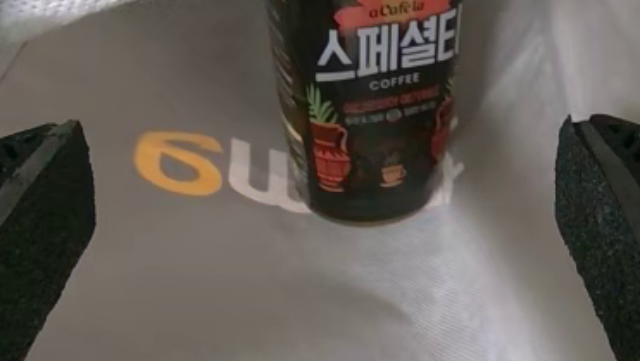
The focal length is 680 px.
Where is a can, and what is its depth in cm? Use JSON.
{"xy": [363, 4], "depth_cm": 21.5}
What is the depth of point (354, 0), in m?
0.214
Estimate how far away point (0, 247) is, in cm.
8.5
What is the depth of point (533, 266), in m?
0.265
